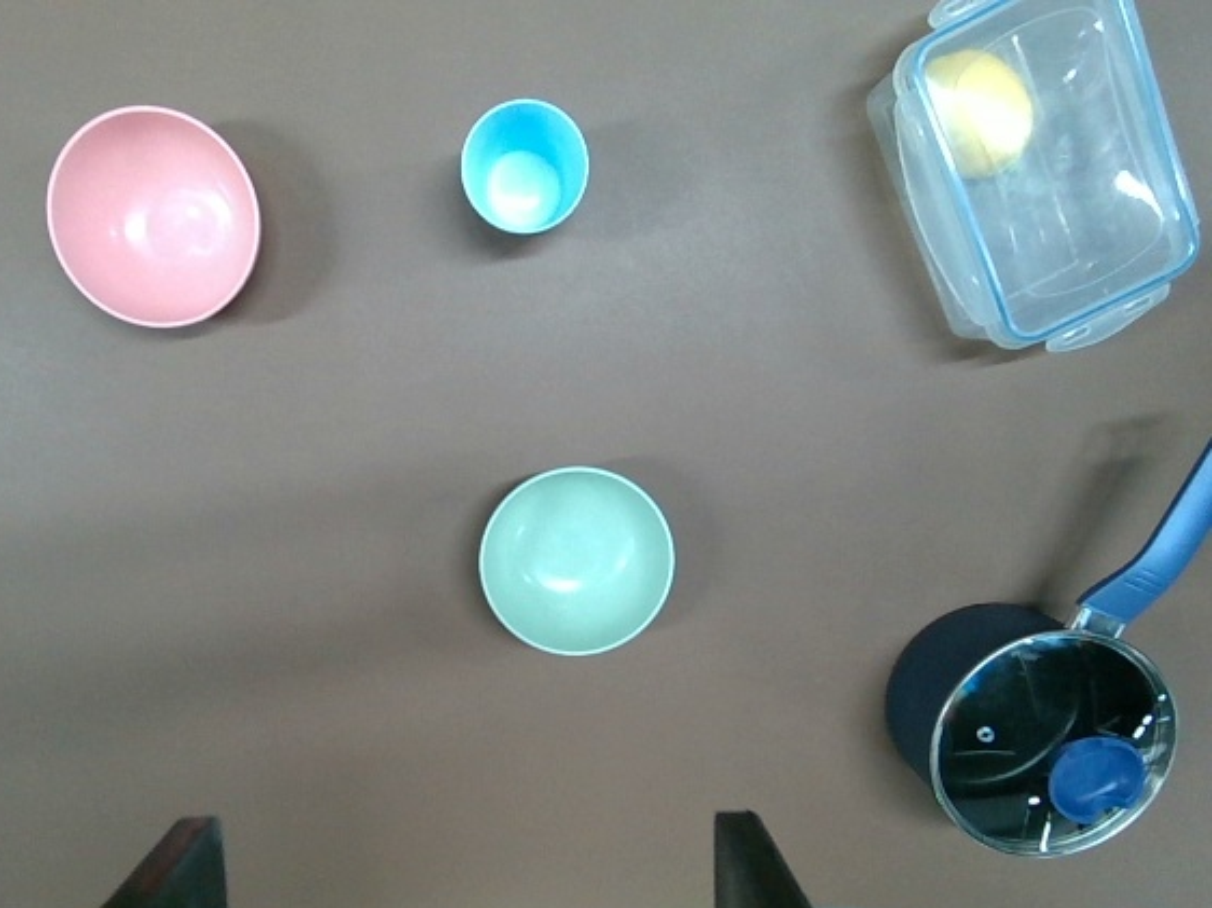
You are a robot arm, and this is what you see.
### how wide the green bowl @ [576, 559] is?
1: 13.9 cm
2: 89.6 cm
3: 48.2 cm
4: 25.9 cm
1

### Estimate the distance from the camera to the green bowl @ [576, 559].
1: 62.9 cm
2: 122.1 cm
1

